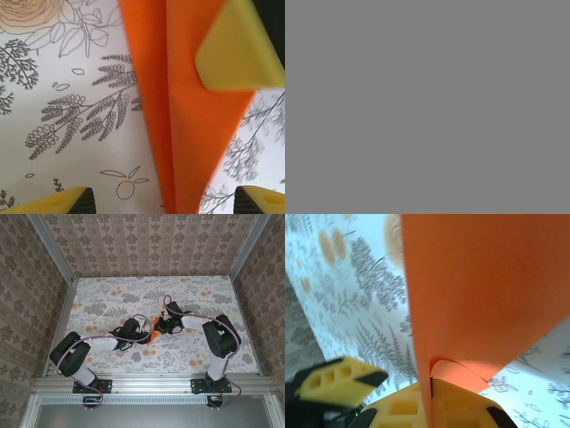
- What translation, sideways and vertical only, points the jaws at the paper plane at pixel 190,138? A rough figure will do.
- Right by 11 millimeters / up by 3 millimeters
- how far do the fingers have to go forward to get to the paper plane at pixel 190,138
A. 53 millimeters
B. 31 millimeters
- B. 31 millimeters
